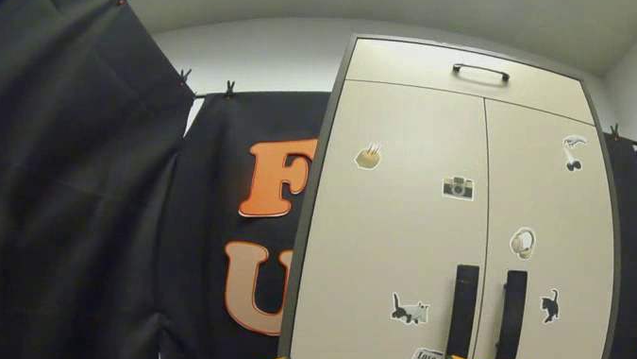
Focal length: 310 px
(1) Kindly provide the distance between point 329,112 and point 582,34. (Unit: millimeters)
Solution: roughly 2595 millimeters
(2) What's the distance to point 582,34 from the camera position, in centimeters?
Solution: roughly 146.6 centimeters
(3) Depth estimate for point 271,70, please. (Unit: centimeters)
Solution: roughly 198.4 centimeters
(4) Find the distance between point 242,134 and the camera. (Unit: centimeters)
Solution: roughly 116.3 centimeters
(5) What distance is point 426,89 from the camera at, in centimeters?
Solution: roughly 49.5 centimeters
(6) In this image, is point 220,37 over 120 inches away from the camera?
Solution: no
